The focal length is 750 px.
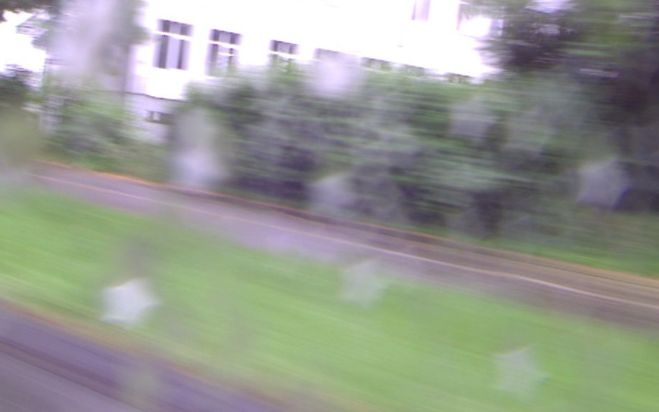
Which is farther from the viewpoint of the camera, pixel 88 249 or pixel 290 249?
pixel 290 249

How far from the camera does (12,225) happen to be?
6912 millimetres

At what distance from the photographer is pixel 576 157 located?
11.5 m

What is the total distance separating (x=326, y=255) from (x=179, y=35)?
1120 inches

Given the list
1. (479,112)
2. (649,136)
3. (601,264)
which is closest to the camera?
(601,264)

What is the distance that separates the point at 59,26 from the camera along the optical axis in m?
19.7

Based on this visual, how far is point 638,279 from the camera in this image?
10333mm

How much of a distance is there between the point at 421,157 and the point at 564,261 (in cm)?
265

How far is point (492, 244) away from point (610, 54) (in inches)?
131

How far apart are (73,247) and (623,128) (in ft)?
33.1

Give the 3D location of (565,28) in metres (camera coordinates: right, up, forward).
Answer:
(4.43, 3.23, 14.15)

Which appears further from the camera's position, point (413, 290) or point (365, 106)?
point (365, 106)

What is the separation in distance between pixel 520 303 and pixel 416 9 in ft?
121

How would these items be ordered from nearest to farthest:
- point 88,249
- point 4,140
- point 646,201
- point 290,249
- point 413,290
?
1. point 88,249
2. point 413,290
3. point 290,249
4. point 646,201
5. point 4,140

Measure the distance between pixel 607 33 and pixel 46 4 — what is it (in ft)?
53.6

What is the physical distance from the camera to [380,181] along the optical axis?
12488mm

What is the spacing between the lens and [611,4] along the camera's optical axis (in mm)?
11528

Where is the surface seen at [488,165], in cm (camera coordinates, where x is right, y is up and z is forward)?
(241, 60, 1158)

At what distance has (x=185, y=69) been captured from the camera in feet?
96.7

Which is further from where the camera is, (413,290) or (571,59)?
(571,59)

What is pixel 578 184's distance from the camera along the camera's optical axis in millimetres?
12003

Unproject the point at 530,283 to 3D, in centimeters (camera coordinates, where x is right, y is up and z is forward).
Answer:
(234, -85, 901)

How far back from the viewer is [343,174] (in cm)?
1301
